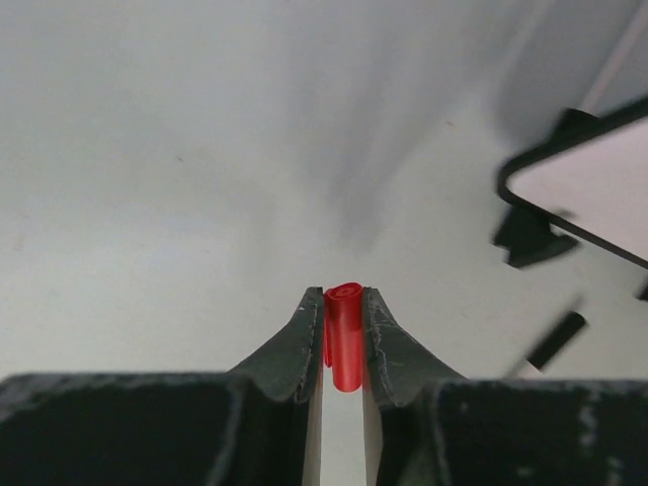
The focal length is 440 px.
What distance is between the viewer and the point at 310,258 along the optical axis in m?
0.18

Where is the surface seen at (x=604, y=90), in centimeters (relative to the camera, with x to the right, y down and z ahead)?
(13.1, -7.1, 19.3)

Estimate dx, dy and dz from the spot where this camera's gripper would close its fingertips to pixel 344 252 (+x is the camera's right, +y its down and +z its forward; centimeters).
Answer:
(0.1, -1.5, 3.5)

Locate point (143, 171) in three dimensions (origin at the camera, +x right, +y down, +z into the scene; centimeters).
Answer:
(-5.8, -2.3, 14.4)

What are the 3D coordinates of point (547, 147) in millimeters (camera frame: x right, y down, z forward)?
(76, -32, 143)

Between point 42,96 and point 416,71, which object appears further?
point 416,71

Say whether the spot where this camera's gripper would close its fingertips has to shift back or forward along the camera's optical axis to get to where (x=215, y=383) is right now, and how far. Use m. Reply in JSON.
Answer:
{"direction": "back", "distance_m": 0.114}

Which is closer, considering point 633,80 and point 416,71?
point 416,71

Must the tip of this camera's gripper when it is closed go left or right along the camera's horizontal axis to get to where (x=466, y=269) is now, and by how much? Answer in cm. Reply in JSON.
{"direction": "right", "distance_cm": 6.3}

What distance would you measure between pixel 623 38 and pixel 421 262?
0.13 meters

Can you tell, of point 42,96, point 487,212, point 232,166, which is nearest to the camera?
point 42,96

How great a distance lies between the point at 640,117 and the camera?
0.12 metres

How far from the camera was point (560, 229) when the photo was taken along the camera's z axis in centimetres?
21.4

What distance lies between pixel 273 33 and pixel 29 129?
0.08 meters

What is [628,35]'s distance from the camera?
0.18 meters

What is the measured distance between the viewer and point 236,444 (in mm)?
32

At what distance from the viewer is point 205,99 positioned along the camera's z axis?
14.1cm

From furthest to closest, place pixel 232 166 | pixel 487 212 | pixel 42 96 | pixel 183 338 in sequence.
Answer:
pixel 487 212 > pixel 183 338 > pixel 232 166 > pixel 42 96

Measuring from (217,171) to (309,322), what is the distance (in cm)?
7.0

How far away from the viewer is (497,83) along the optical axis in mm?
173

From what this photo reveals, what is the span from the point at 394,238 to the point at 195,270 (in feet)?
0.27

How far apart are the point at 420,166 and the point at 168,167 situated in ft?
0.32

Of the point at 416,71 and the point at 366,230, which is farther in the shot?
the point at 366,230

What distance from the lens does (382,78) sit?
0.513 feet

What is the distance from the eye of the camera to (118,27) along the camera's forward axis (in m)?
0.12

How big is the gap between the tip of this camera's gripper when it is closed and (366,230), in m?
0.04
